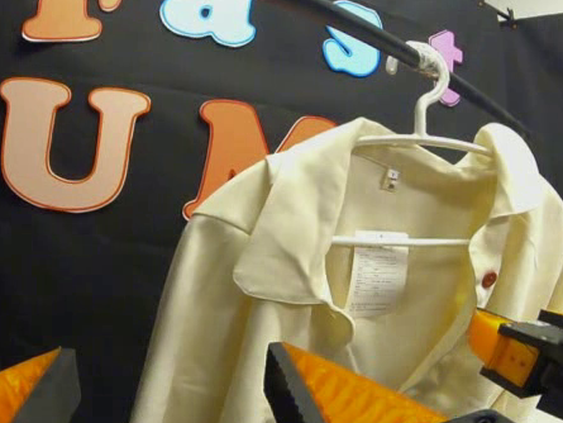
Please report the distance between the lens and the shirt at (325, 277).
About 322 mm.
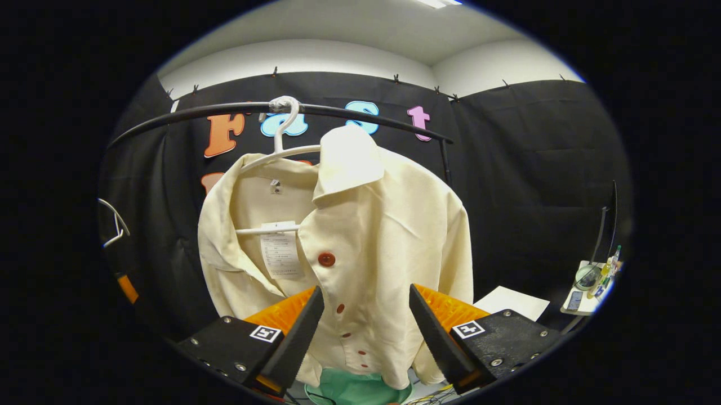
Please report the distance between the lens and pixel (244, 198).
About 185 mm.
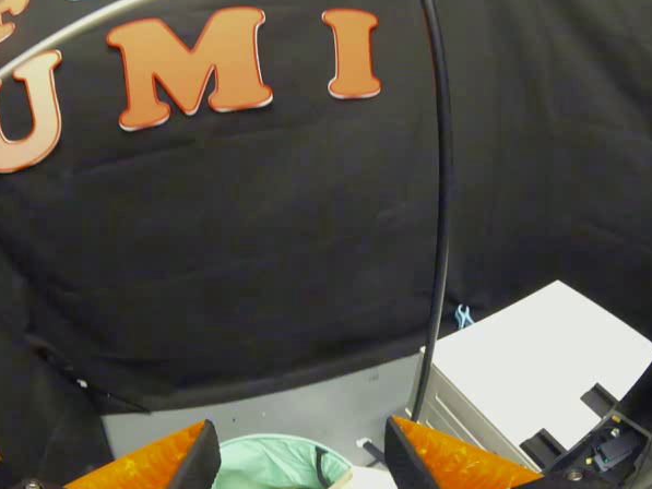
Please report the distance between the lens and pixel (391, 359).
About 1365 mm.
